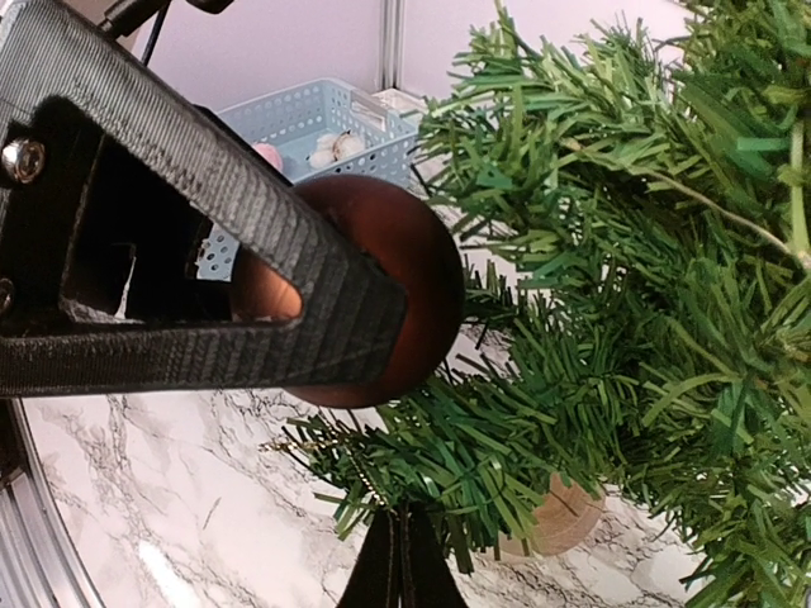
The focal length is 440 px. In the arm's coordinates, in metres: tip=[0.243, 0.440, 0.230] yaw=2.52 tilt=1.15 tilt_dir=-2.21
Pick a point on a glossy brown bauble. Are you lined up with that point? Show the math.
Glossy brown bauble: at (389, 224)
Where the gripper would land if it went straight down: (387, 578)
Error right in the picture ≈ -0.003 m
Error up in the picture ≈ 0.036 m
Picture right, in the arm's axes = (cos(yaw), sin(yaw)) = (cos(2.52), sin(2.52)) = (-0.813, 0.582)
Picture up, in the arm's axes = (-sin(yaw), cos(yaw)) = (-0.582, -0.813)
Move = error right × picture right + error up × picture up = -0.003 × (-0.813, 0.582) + 0.036 × (-0.582, -0.813) = (-0.019, -0.031) m
Target = tip + move = (0.243, 0.440) + (-0.019, -0.031) = (0.224, 0.409) m
Length of the move = √((-0.019)² + (-0.031)²) = 0.036 m
Lined up (within 0.02 m)? 0.036 ≥ 0.02, so no
